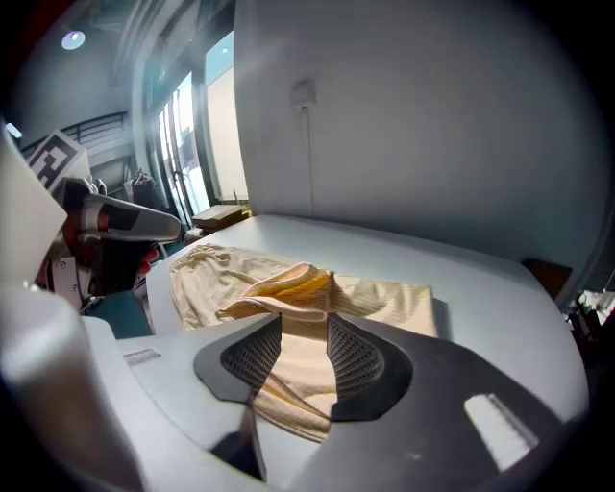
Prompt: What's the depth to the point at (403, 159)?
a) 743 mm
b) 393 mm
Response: b

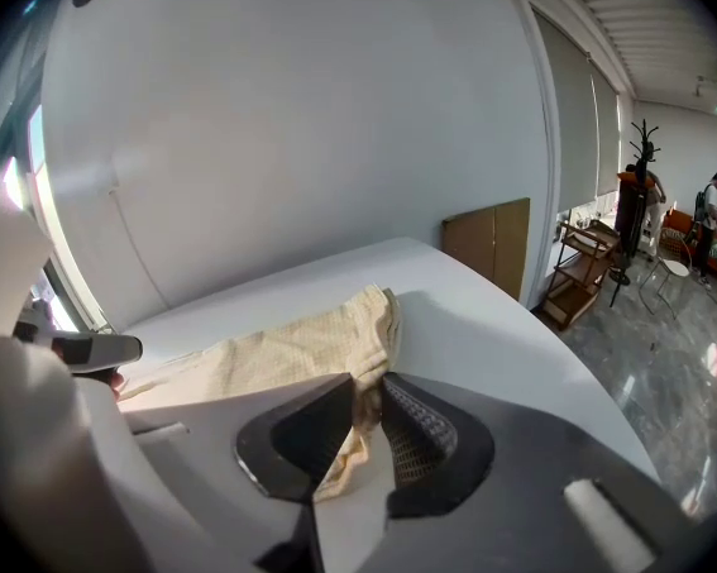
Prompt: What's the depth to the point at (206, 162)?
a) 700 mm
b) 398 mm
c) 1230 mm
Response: b

